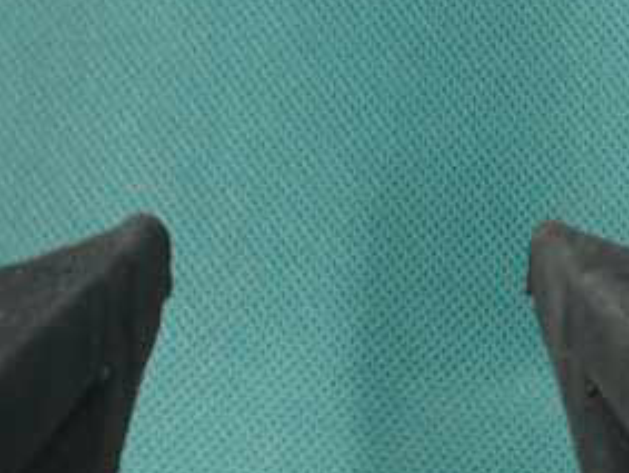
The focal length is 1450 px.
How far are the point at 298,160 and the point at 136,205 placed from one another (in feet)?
0.082

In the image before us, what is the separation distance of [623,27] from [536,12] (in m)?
0.014

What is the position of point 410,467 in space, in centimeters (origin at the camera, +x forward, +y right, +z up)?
(21.2, 1.4, -3.4)

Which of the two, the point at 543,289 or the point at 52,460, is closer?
the point at 52,460

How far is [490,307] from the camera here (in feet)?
0.709

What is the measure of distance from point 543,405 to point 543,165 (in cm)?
3.6

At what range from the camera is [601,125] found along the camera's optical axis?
0.221 m

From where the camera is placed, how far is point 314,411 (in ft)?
0.698

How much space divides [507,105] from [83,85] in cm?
6.4

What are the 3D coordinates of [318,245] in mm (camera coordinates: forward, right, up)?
(216, 1, -1)

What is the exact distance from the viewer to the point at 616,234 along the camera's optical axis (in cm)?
21.9

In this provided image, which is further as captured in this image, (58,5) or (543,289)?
(58,5)

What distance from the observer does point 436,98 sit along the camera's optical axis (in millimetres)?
221

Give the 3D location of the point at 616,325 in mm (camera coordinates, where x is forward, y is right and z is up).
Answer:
(120, 25, -7)

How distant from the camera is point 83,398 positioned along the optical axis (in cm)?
12.9

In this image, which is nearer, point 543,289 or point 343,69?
point 543,289

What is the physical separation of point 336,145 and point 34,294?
10.3 centimetres

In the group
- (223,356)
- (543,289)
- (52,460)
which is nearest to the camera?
(52,460)

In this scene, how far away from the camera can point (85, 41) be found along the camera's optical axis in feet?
0.718

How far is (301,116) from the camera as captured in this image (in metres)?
0.219

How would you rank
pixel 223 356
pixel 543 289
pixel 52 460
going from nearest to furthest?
pixel 52 460 → pixel 543 289 → pixel 223 356

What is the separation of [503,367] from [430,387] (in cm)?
1.1

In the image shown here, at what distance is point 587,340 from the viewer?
130 mm
